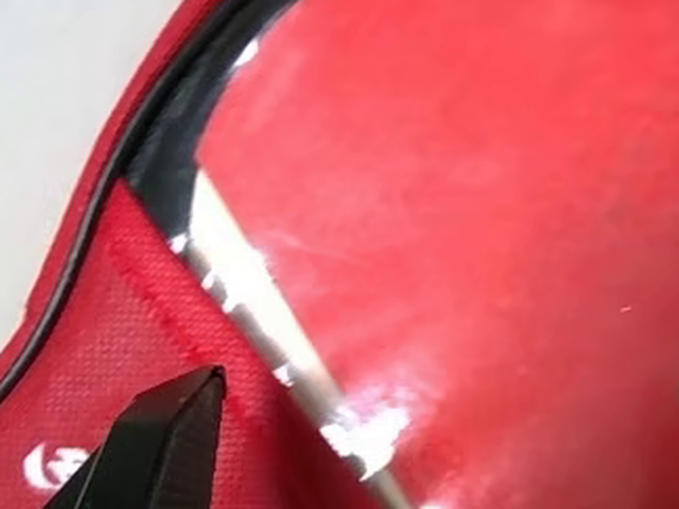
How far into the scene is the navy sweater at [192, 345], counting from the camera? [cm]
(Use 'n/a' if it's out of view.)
n/a
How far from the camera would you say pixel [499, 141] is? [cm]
Roughly 15.7 centimetres from the viewpoint.
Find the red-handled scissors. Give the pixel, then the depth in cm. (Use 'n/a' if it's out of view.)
n/a
